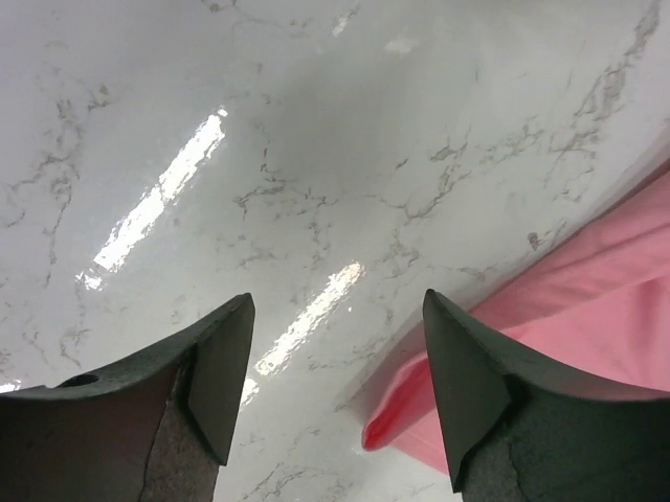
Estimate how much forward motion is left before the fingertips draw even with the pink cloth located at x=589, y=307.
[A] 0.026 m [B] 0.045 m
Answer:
[B] 0.045 m
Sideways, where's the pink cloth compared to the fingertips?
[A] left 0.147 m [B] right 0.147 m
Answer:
[B] right 0.147 m
